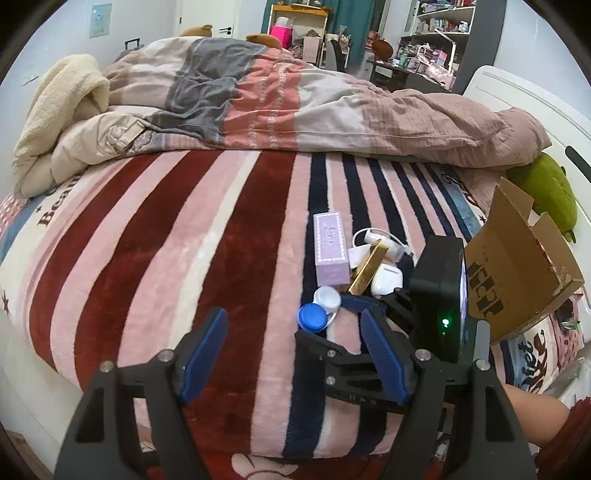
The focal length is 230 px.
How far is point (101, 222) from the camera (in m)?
0.253
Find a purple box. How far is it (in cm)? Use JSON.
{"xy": [331, 252], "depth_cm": 25.4}
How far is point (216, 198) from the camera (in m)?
0.321
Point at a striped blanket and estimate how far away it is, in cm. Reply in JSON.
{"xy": [115, 262], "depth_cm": 22.2}
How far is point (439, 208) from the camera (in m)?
0.420
